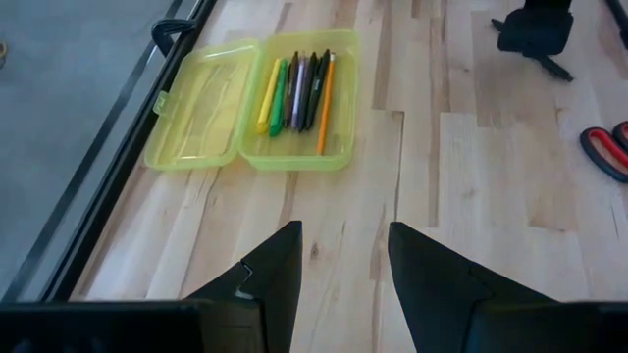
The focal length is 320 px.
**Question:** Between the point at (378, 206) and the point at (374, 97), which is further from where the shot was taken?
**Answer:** The point at (374, 97) sits farther back.

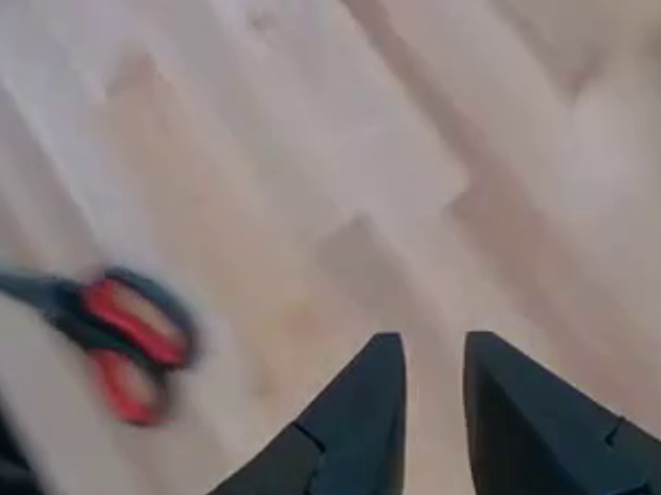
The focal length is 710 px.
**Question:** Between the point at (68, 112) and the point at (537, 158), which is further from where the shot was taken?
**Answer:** The point at (68, 112) sits farther back.

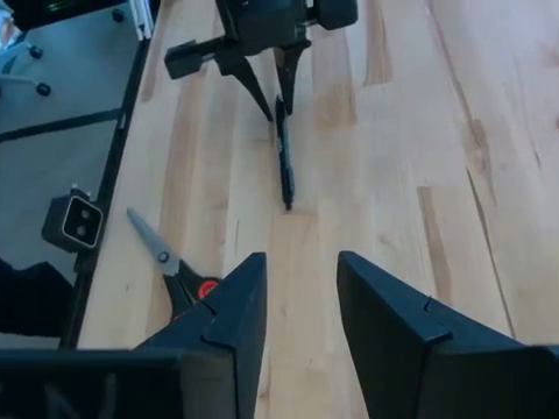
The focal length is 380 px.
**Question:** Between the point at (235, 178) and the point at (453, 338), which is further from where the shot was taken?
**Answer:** The point at (235, 178) sits farther back.

